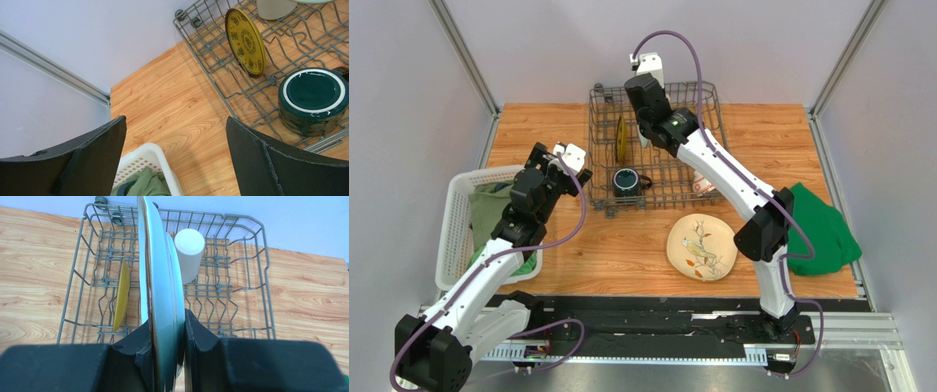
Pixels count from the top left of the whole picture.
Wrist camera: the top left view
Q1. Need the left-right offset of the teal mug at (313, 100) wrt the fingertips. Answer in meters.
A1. Best guess: 0.188 meters right.

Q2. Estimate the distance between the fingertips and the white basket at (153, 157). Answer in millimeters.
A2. The gap is 214 millimeters.

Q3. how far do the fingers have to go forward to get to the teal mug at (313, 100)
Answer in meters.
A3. It's 0.074 meters.

